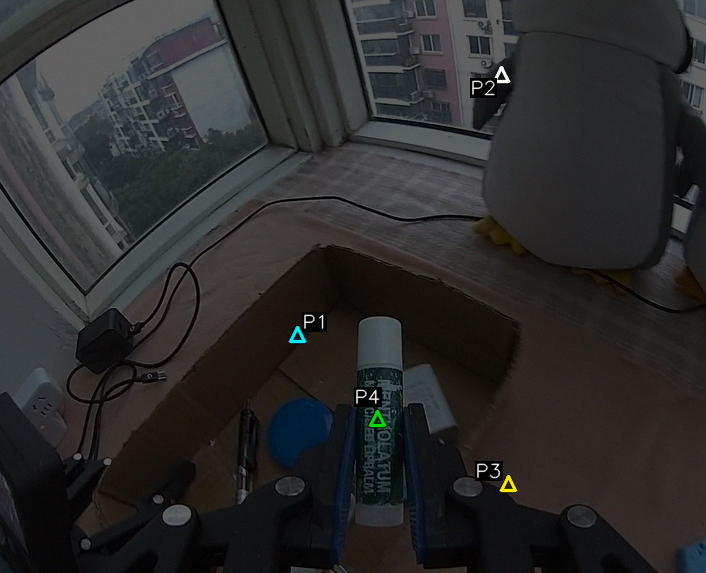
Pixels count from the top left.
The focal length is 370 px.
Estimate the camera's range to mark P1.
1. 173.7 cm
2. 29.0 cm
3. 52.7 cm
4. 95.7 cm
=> 2.
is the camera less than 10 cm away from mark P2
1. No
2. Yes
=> 1.
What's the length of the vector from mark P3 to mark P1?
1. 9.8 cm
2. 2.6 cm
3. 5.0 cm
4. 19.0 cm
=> 4.
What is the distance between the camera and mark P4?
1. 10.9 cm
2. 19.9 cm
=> 1.
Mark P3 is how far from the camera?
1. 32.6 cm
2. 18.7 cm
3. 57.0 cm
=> 2.
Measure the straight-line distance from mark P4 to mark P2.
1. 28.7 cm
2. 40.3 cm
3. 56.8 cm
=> 1.
